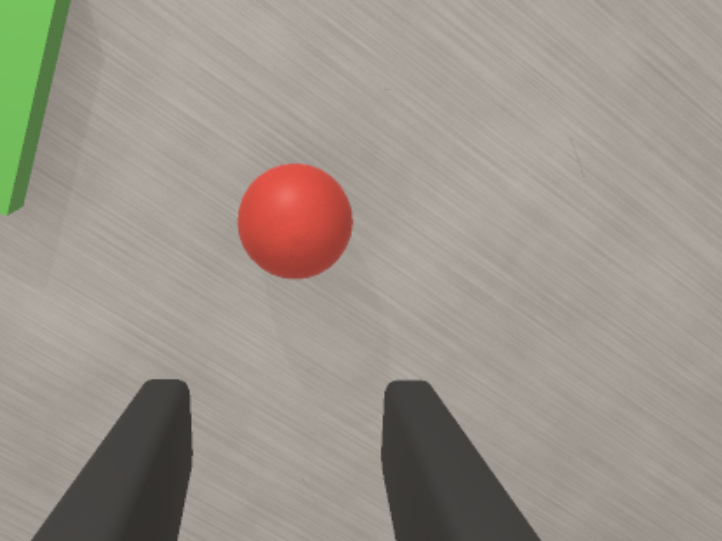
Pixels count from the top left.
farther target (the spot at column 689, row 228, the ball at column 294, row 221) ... the spot at column 689, row 228
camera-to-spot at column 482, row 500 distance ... 7 centimeters
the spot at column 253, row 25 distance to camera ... 23 centimeters
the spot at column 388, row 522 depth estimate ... 30 centimeters
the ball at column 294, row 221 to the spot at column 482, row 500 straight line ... 15 centimeters
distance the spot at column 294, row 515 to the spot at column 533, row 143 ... 18 centimeters
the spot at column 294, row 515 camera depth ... 29 centimeters
